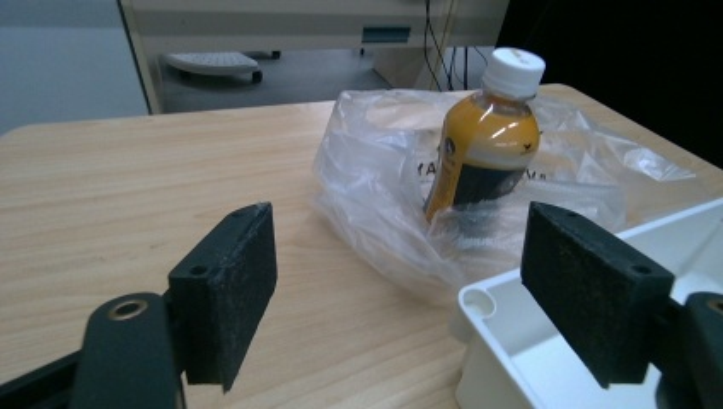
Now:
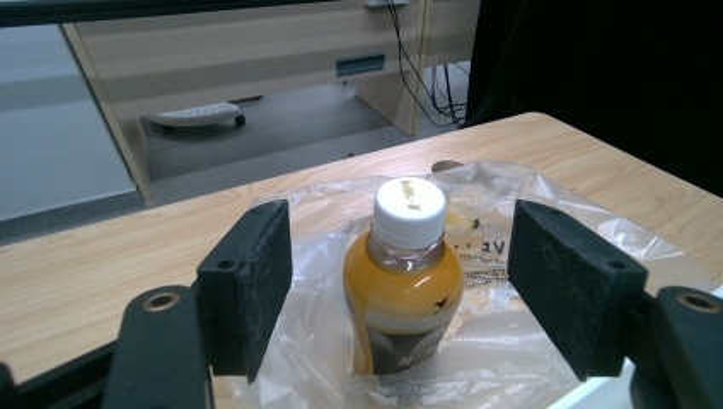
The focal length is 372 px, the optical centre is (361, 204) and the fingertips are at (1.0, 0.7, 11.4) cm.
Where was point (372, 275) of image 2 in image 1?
[477, 117]
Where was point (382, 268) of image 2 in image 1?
[487, 111]
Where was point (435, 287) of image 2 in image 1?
[524, 132]
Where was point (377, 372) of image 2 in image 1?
[461, 208]
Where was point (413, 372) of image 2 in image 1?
[493, 204]
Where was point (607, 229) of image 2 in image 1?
[632, 157]
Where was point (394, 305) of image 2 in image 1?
[493, 141]
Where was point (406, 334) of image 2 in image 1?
[496, 169]
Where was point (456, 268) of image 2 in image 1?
[536, 127]
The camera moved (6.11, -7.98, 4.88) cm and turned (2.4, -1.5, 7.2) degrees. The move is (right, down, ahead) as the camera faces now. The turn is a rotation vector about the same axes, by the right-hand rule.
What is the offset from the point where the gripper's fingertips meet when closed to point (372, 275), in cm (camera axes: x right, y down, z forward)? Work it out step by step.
Same point in image 1: (477, 117)
Lens distortion: small
Corrected for the turn = (477, 117) rotated by (-2.4, 1.5, -7.2) degrees = (476, 118)
Shift in y = 118 - 275 = -157 px
Pixels from centre = 118 - 204 = -86 px
Depth = (focal length * move down - pixels from centre * move ahead) / shift = (372 * (-7.98) - (-86) * 4.88) / (-157) = (-2968.56 - (-419.68)) / (-157) = -2548.88 / (-157) = 16.2 cm
Right of the camera = (x - centre x) * depth / focal length = (372 - 361) * 16.2 / 372 = 0.5 cm
Down from the camera = (y - centre y) * depth / focal length = (275 - 204) * 16.2 / 372 = 3.1 cm
Offset = (right, down, depth) - fingertips = (0.5, 3.1, 16.2) - (1.0, 0.7, 11.4) = (-0.5, 2.4, 4.8) cm
Is that point where the fingertips would close? no
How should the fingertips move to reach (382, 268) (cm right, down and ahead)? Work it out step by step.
Same point in image 1: (487, 111)
Lens distortion: small
Corrected for the turn = (487, 111) rotated by (-2.4, 1.5, -7.2) degrees = (485, 111)
Shift in y = 111 - 268 = -157 px
Pixels from centre = 111 - 204 = -93 px
Depth = (focal length * move down - pixels from centre * move ahead) / shift = (372 * (-7.98) - (-93) * 4.88) / (-157) = (-2968.56 - (-453.84)) / (-157) = -2514.72 / (-157) = 16.0 cm
Right of the camera = (x - centre x) * depth / focal length = (382 - 361) * 16.0 / 372 = 0.9 cm
Down from the camera = (y - centre y) * depth / focal length = (268 - 204) * 16.0 / 372 = 2.8 cm
Offset = (right, down, depth) - fingertips = (0.9, 2.8, 16.0) - (1.0, 0.7, 11.4) = (-0.1, 2.1, 4.6) cm
Is that point where the fingertips would close? no
